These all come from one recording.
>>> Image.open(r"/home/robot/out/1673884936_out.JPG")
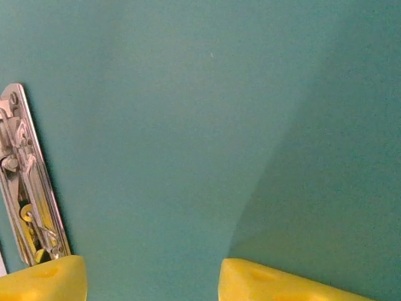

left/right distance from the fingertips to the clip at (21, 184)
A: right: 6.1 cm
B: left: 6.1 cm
B
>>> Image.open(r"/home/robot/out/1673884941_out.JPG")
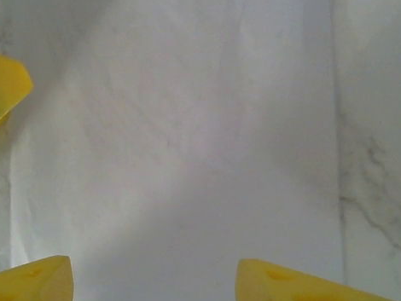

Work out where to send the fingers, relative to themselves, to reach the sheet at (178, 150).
right: 1.1 cm, up: 0.3 cm, forward: 7.2 cm
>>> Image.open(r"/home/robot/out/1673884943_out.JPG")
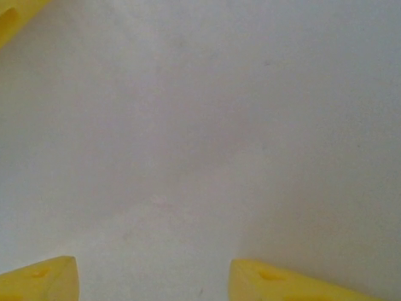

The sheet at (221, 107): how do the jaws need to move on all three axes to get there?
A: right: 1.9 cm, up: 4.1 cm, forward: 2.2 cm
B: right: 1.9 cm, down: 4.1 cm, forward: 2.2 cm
A
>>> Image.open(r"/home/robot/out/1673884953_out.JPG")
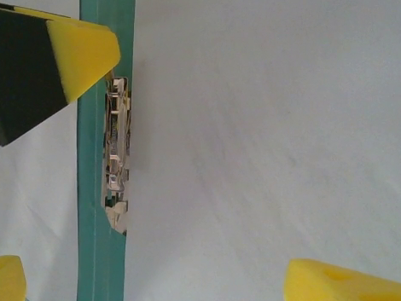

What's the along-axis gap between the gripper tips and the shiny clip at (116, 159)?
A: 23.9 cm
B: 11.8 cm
B
